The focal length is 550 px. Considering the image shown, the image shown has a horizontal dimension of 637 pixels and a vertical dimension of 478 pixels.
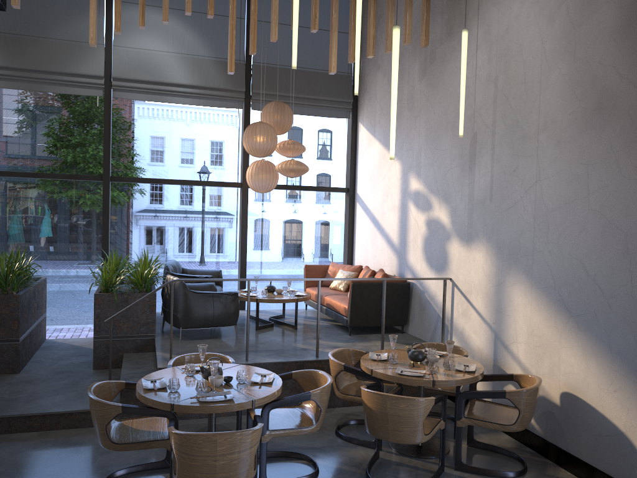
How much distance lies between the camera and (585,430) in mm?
4428

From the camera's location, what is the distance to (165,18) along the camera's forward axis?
5.66 m

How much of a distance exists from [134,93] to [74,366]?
159 inches

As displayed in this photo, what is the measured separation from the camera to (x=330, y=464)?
457cm

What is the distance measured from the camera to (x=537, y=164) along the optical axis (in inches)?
198

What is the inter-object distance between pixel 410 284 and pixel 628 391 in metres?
3.50

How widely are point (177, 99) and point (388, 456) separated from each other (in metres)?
6.09

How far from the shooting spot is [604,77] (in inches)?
169

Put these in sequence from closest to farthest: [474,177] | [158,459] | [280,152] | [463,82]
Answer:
[158,459]
[463,82]
[474,177]
[280,152]

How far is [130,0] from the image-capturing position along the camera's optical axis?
26.8ft

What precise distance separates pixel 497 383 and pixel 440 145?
2.84 meters

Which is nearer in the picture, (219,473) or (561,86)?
(219,473)

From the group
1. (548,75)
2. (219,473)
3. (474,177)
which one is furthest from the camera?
(474,177)

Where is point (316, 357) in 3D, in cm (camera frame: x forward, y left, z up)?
(594, 2, -128)

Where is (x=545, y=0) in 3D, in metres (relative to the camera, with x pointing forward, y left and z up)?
(4.96, -2.04, 2.15)

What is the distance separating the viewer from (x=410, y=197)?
7.38 meters

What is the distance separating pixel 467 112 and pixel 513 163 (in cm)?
106

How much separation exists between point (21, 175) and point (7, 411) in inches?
156

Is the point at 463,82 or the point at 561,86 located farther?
the point at 463,82

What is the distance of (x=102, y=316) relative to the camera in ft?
21.3

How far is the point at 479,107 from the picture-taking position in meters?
5.91

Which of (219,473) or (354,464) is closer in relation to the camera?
(219,473)

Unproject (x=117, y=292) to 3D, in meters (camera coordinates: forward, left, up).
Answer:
(6.88, 2.51, -0.66)
